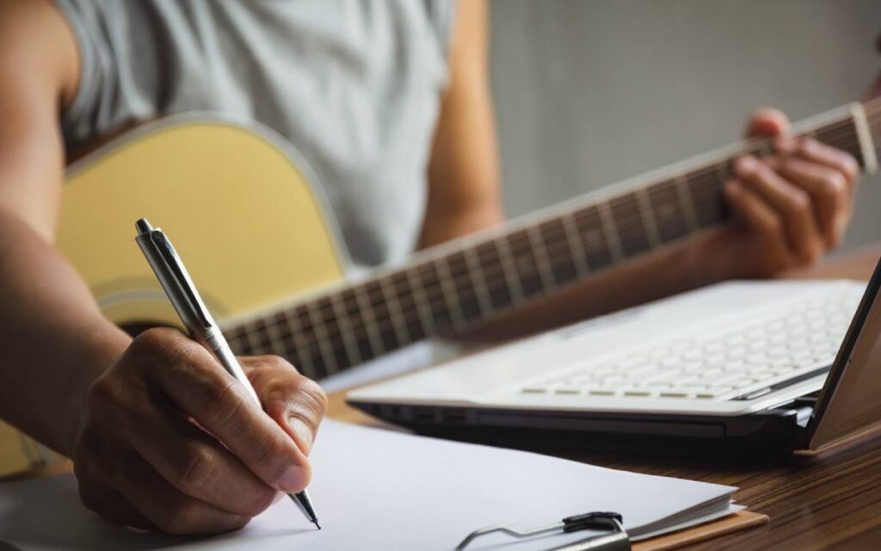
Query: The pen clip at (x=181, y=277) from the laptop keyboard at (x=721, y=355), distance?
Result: 28.7 cm
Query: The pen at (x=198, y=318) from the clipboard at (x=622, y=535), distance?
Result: 19.3 cm
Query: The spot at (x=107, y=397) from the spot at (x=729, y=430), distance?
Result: 25.6 cm
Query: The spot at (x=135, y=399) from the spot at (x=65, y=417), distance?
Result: 11.0 cm
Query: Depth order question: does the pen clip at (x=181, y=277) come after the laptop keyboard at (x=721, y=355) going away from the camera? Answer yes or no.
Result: no
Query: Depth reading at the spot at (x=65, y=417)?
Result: 68.1 cm
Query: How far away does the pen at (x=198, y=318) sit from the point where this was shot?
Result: 59.0 cm
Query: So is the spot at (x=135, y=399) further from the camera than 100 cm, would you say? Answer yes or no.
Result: no
